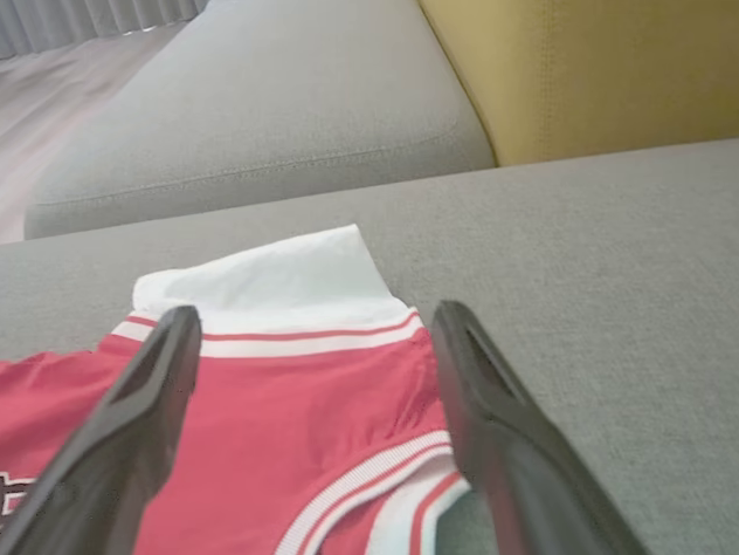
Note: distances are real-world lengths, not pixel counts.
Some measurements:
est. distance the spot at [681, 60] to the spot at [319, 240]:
38.2 cm
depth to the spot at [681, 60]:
50.4 cm
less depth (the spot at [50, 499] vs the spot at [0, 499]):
the spot at [50, 499]
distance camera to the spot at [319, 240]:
31.0 cm
